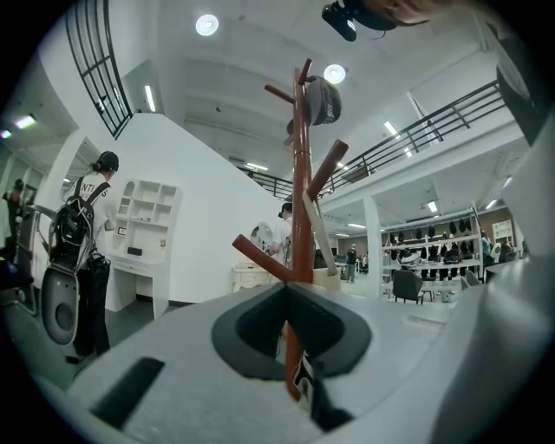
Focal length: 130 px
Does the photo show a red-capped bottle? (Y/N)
N
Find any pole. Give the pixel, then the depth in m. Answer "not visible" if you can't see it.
<297, 201>, 0.2 metres
